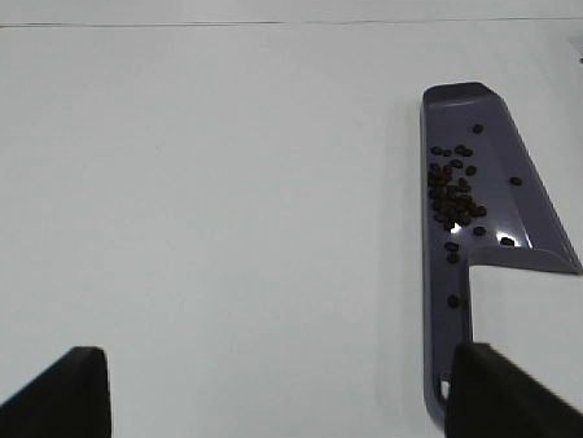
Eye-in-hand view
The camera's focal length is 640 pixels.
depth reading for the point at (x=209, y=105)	59 cm
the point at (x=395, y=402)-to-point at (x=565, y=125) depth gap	19 cm
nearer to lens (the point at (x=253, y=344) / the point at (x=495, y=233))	the point at (x=253, y=344)
